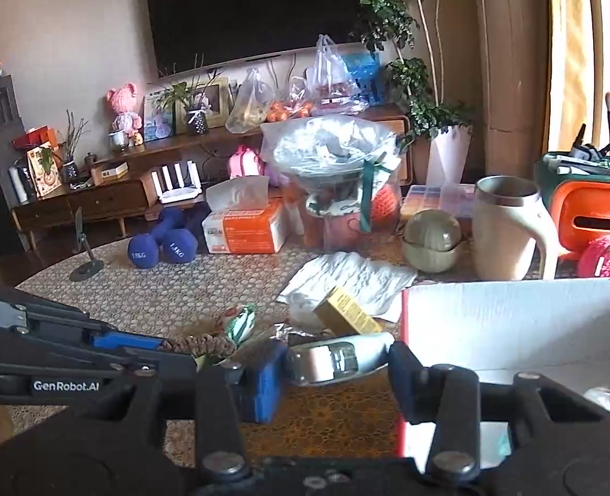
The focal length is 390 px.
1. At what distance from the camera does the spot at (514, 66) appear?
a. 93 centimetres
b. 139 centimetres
b.
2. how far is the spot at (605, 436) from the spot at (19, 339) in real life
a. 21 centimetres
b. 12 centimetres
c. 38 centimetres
a.
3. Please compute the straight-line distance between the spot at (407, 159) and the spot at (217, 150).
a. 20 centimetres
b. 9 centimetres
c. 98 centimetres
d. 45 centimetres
c.
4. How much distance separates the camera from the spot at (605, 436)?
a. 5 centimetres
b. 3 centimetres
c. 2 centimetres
a.
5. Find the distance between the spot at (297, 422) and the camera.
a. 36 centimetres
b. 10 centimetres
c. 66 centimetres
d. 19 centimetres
a.
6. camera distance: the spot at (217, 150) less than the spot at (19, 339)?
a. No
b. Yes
a.
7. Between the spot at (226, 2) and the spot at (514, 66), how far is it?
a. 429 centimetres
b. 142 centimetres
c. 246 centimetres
b.
